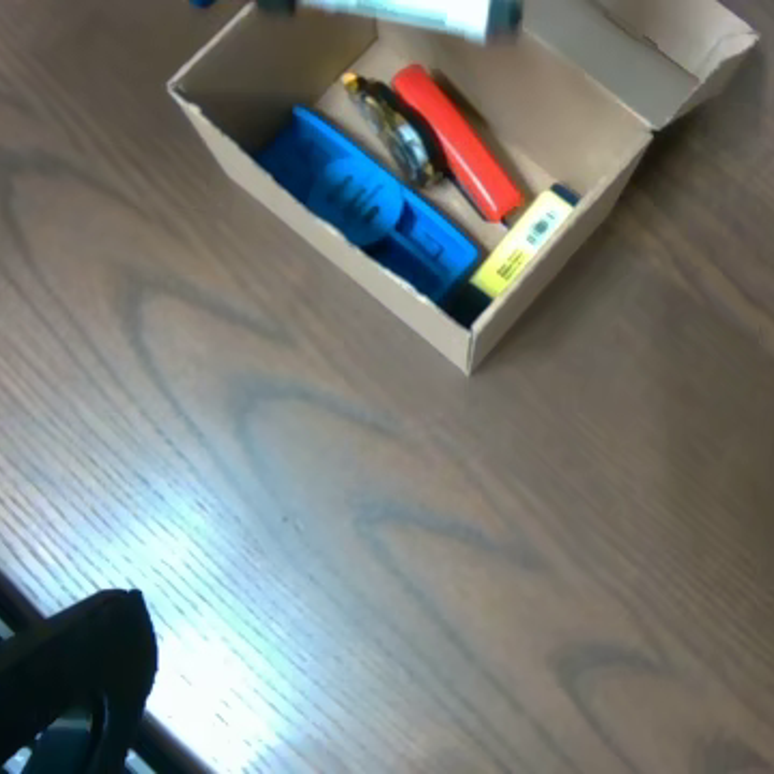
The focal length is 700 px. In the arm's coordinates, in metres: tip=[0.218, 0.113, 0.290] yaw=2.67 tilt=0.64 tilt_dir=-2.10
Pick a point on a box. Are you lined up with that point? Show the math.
Box: at (570, 93)
Spot straight below the gripper: (454, 557)
Offset right in the picture ≈ 0.054 m
Offset up in the picture ≈ 0.231 m
Picture right, in the arm's axes = (cos(yaw), sin(yaw)) = (cos(2.67), sin(2.67)) = (-0.891, 0.454)
Picture up, in the arm's axes = (-sin(yaw), cos(yaw)) = (-0.454, -0.891)
Move = offset right × picture right + offset up × picture up = 0.054 × (-0.891, 0.454) + 0.231 × (-0.454, -0.891) = (-0.153, -0.181) m
Goal = tip + move = (0.218, 0.113) + (-0.153, -0.181) = (0.065, -0.068) m
Length of the move = √((-0.153)² + (-0.181)²) = 0.237 m
Lined up (within 0.02 m)? 0.237 ≥ 0.02, so no
